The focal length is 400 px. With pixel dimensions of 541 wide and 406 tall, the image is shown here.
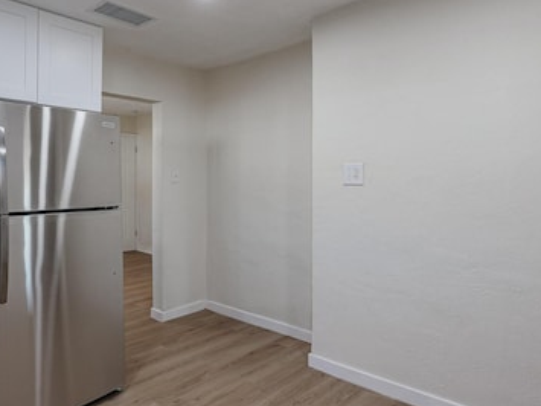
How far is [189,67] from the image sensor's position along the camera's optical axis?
12.4 feet

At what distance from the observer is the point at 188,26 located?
277cm

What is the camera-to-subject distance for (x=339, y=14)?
8.75 ft

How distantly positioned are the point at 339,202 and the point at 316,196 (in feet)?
0.56

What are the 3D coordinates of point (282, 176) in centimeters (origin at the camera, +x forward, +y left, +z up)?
(351, -8, 24)

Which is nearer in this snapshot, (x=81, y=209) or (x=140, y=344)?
(x=81, y=209)

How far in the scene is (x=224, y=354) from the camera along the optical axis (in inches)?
121

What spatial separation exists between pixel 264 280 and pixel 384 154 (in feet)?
5.51

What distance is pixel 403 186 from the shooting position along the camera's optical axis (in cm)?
252

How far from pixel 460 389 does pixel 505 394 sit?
0.20m

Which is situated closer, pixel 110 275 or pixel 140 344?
pixel 110 275

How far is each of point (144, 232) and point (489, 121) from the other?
5.73m

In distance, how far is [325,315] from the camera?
9.45 ft

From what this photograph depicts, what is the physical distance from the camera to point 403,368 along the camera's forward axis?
2.61 m

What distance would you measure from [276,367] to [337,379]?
0.41 metres

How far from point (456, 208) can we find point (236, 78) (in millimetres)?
2259

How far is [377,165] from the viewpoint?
2595 mm

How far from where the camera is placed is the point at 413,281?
252 centimetres

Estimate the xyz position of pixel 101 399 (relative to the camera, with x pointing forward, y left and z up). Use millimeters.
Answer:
(2358, 1042, -1186)

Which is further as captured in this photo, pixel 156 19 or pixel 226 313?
pixel 226 313

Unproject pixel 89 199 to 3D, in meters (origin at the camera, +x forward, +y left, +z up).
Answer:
(2.18, 1.07, 0.02)

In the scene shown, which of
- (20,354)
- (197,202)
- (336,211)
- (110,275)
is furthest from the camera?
(197,202)

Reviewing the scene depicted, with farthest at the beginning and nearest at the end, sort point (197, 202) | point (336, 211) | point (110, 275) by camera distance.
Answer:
1. point (197, 202)
2. point (336, 211)
3. point (110, 275)
